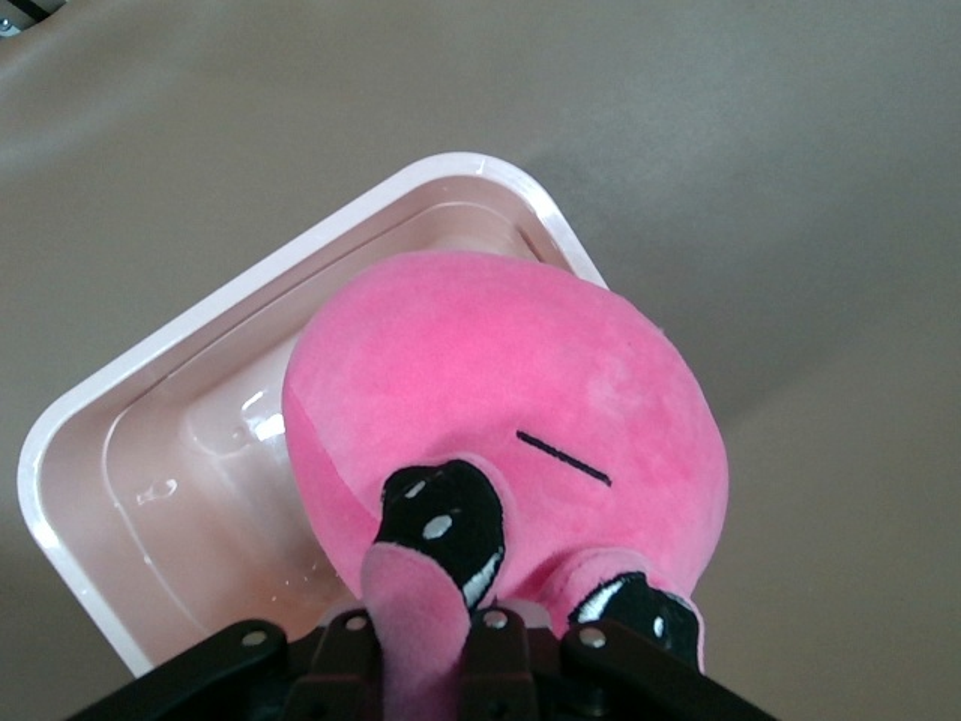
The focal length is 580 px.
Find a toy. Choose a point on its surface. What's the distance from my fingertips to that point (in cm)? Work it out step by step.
Where the fingertips would meet: pixel (445, 574), depth ≈ 16.4 cm
Toy: pixel (502, 436), depth ≈ 17.3 cm
Forward = object depth - fingertip depth = 17.3 - 16.4 = 0.9 cm
Right of the fingertips ≈ 1.6 cm
Down from the fingertips ≈ -3.8 cm
Straight-line distance = √(forward² + right² + down²) = √(0.9² + 1.6² + (-3.8)²) = 4.2 cm
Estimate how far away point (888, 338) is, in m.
0.456
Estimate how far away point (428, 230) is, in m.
0.375
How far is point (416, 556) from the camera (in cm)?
12.4
